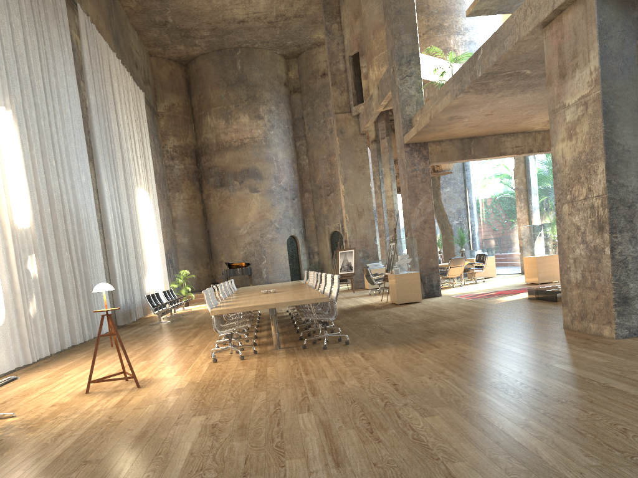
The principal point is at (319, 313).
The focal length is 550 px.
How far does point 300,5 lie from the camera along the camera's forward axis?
874 inches

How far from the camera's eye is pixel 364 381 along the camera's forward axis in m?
5.53

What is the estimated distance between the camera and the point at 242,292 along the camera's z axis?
11460 mm

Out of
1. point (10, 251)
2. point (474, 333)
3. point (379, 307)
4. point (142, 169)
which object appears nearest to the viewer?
point (474, 333)

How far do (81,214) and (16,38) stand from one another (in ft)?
12.4

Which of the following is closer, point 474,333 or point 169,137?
point 474,333

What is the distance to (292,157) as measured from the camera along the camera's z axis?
27.6m

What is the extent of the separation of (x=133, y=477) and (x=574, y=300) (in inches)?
226

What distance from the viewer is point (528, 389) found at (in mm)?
4572

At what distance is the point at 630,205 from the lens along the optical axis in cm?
609

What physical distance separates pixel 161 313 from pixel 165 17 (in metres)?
13.9

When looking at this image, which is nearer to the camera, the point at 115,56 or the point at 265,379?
the point at 265,379

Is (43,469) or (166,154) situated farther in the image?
(166,154)

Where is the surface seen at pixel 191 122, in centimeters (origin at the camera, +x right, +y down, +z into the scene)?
(-638, -956, 2744)

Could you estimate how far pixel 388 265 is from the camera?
41326 millimetres

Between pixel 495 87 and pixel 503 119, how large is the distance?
284 cm

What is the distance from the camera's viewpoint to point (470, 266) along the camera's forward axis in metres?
18.9

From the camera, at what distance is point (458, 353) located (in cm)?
644

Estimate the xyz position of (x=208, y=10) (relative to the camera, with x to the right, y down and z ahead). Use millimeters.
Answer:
(-4391, -12032, 21742)

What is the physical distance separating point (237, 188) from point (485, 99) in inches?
702

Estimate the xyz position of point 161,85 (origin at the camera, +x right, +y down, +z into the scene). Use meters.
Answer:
(-7.46, -10.79, 25.95)

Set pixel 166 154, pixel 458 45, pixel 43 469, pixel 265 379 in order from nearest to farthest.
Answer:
1. pixel 43 469
2. pixel 265 379
3. pixel 458 45
4. pixel 166 154

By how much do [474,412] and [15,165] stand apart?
29.9ft
